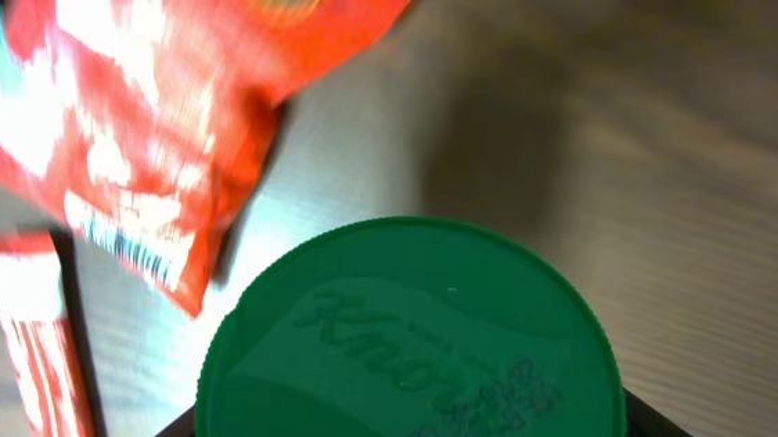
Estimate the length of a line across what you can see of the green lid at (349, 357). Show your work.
Real size ≈ 5.7 cm
Edge pixels: (206, 357), (613, 357)
Size in pixels = 613 - 206 = 407 px
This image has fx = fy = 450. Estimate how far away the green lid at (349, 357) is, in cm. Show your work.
Depth = focal length * real size / size in pixels = 450 * 5.7 / 407 = 6.3 cm
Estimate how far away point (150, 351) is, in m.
0.20
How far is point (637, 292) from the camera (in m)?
0.19
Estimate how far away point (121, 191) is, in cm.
15.0
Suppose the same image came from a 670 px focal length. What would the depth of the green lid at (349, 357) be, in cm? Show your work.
Depth = focal length * real size / size in pixels = 670 * 5.7 / 407 = 9.4 cm
